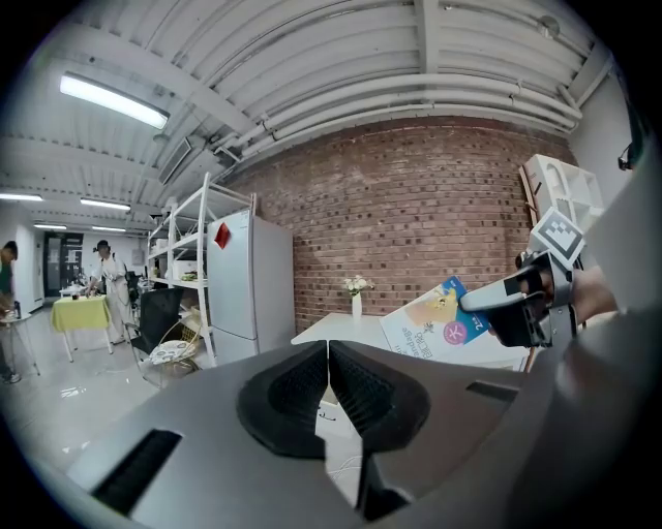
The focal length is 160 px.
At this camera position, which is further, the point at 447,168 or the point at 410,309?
the point at 447,168

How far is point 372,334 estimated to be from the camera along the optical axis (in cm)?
90.6

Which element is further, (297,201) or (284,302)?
(297,201)

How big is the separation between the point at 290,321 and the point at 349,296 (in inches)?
23.37

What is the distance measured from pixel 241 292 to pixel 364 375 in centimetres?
107.8

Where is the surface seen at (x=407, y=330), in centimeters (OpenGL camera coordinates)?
(10.5, -8.8, -19.0)

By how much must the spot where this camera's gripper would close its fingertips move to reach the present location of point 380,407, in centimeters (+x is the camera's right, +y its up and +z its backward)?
(1.6, -1.3, 5.4)

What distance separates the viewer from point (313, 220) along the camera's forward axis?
4.776 feet

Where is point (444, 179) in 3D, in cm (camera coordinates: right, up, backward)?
(96.0, 71.8, -103.8)

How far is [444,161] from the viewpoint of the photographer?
1.027 metres

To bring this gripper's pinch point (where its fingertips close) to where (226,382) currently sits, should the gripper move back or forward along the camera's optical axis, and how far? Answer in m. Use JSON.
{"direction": "back", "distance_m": 0.060}

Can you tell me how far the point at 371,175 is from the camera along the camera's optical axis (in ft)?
4.131

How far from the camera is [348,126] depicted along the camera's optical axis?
1337 millimetres

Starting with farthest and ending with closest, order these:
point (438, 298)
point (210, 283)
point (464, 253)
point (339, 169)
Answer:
point (339, 169)
point (210, 283)
point (464, 253)
point (438, 298)

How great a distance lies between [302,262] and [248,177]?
4.935 ft

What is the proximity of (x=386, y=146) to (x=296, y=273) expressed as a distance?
1.500 m

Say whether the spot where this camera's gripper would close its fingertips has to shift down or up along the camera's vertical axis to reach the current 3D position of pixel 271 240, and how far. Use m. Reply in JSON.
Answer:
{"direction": "up", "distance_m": 0.247}

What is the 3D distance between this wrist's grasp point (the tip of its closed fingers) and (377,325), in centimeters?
104.6

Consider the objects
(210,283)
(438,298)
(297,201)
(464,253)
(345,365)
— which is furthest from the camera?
(297,201)

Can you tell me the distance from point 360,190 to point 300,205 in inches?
24.02

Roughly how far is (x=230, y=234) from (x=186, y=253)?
61.94 inches

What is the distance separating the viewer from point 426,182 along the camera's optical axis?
1.094 metres

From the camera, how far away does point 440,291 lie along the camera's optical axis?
0.189 m

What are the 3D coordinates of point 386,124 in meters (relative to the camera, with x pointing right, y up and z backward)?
(0.570, 1.402, -1.196)

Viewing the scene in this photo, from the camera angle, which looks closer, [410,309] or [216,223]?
[410,309]

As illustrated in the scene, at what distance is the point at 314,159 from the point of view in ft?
4.826

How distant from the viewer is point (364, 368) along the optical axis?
0.231 ft
